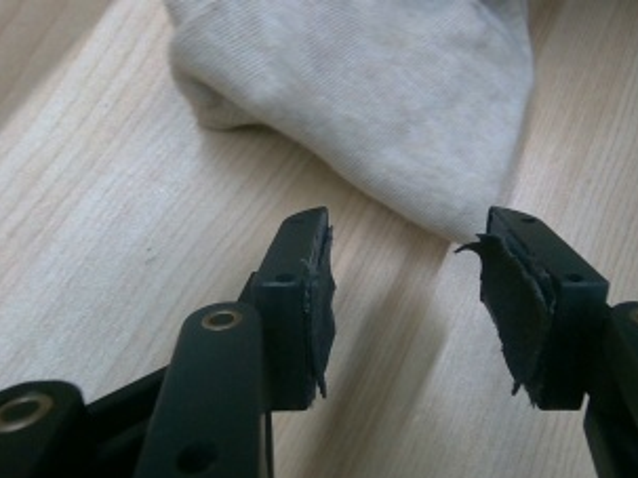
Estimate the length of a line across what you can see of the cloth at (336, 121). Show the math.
Actual span ~ 9.2 cm
Edges: (201, 121), (521, 121)
Apparent span = 521 - 201 = 320 px
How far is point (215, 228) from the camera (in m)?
0.12
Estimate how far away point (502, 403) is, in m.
0.12
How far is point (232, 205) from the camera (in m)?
0.12
